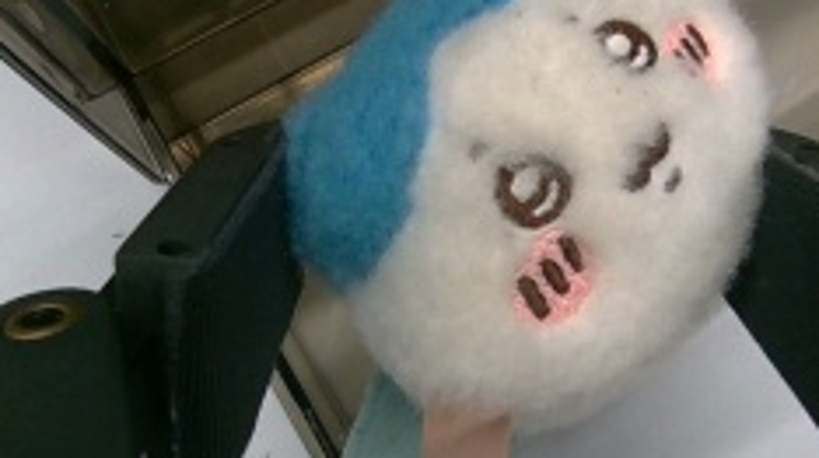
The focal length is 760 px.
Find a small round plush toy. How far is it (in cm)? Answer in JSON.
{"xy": [530, 131], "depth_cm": 7.1}
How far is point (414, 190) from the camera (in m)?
0.07
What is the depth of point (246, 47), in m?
0.16
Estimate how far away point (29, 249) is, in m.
0.15
